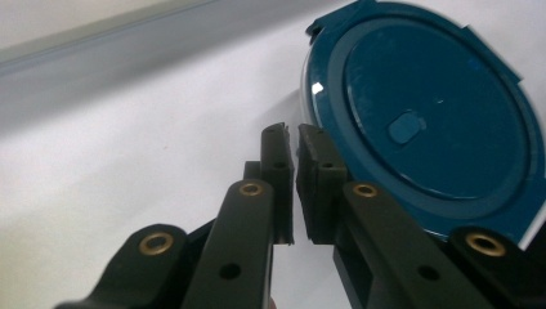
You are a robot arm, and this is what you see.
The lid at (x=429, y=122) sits 14.5 cm from the camera.
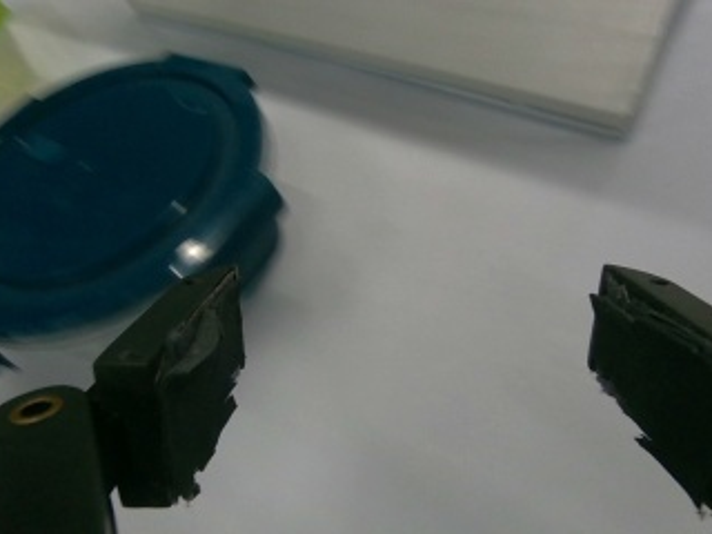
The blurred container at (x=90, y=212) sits 18.6 cm from the camera.
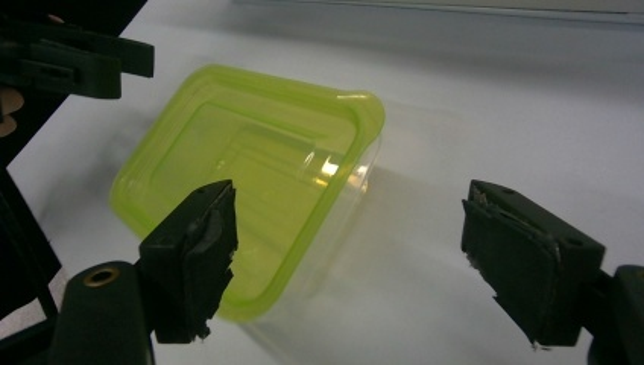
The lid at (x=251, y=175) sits 22.1 cm from the camera.
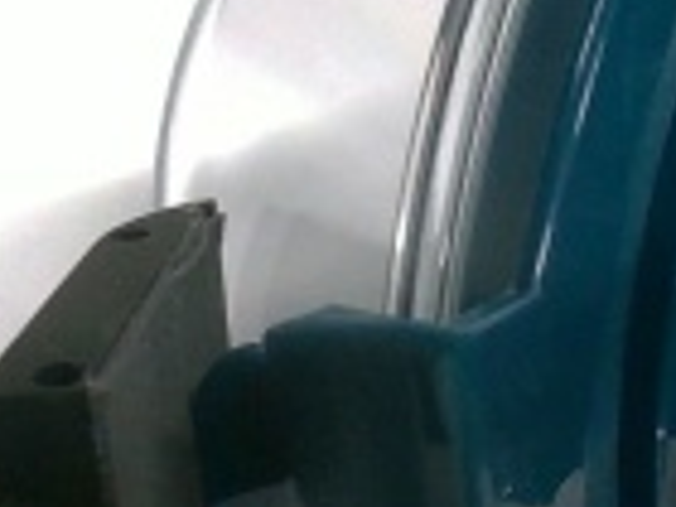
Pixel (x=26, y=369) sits 7.9 cm from the camera.
